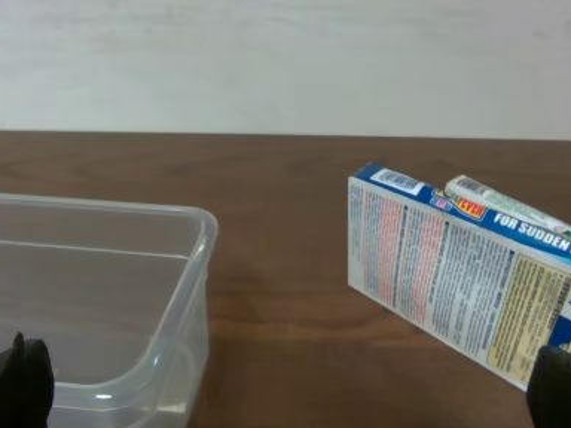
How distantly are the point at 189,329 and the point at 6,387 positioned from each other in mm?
166

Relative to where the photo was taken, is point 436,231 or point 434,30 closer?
point 436,231

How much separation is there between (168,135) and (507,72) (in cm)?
41.6

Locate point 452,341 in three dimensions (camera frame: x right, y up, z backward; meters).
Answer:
(0.110, -0.083, -0.315)

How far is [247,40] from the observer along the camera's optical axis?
21.53 inches

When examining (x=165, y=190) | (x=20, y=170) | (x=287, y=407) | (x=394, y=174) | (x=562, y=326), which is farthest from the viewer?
(x=20, y=170)

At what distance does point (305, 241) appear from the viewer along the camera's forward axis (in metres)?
0.42

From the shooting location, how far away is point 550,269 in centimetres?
24.3

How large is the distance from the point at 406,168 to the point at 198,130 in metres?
0.26

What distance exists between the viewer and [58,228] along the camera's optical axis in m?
0.30

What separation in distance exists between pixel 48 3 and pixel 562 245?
0.56 m

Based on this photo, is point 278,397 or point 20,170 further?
point 20,170

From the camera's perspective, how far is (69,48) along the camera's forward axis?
56.1 centimetres

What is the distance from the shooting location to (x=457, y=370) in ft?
1.00

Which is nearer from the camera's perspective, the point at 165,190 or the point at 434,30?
the point at 165,190

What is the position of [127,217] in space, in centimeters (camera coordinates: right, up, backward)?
(-9.5, -0.2, -29.0)

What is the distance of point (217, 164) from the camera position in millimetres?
543

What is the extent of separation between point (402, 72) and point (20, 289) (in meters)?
0.45

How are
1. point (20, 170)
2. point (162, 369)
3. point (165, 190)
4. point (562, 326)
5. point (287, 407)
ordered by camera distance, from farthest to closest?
point (20, 170) > point (165, 190) > point (287, 407) > point (562, 326) > point (162, 369)

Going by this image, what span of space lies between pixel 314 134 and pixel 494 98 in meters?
0.22

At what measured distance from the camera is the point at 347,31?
0.54 metres

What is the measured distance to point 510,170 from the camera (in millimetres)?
533

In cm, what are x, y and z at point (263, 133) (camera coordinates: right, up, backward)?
(-2.7, 10.2, -60.9)
